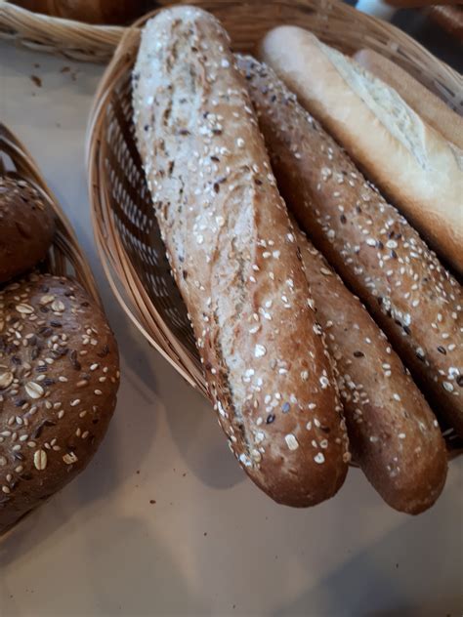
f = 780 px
Check whether the width of the oat-topped bread roll at column 234, row 261 is under 10 centimetres.
A: Yes
B: No
=> A
The oat-topped bread roll at column 234, row 261, length end to end?
A: 27.0 centimetres
B: 15.3 centimetres
C: 8.7 centimetres
D: 47.5 centimetres
=> A
